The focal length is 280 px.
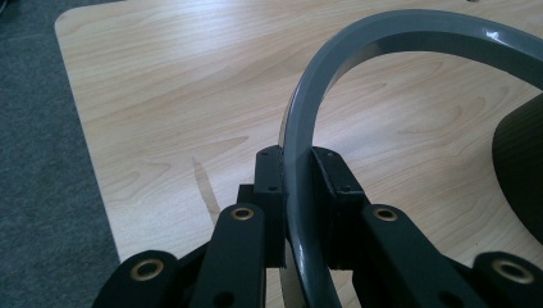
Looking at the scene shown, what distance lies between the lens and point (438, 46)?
0.16m

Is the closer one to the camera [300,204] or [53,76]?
[300,204]

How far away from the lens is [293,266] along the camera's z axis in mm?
82

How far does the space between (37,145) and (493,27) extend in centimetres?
108.5

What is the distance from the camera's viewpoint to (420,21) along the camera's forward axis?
0.15 m

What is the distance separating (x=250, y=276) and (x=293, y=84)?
26.0 cm

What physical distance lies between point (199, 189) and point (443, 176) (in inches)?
9.48

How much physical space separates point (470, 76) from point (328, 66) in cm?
32.5

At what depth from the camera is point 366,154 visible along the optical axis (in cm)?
27.5

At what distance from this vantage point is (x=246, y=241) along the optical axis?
0.06 m

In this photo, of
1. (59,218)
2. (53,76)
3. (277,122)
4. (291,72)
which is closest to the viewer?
(277,122)

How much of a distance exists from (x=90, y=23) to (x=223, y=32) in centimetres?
13.2

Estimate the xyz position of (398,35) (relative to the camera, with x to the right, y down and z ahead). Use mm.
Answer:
(66, -62, 144)

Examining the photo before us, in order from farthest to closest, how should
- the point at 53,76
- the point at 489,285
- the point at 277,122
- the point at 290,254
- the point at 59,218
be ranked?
the point at 53,76 → the point at 59,218 → the point at 277,122 → the point at 290,254 → the point at 489,285

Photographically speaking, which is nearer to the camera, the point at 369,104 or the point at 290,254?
the point at 290,254

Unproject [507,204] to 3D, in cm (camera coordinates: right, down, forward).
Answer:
(24.2, 5.2, 28.2)

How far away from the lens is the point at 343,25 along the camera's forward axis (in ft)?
1.12

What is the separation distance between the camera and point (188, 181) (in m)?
0.23

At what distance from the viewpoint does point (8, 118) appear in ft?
2.81

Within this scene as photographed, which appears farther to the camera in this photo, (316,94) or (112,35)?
(112,35)

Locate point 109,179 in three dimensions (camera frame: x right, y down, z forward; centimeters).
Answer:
(-12.9, 2.0, 22.1)

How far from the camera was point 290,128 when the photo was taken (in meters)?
0.10

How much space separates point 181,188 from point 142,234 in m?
0.04
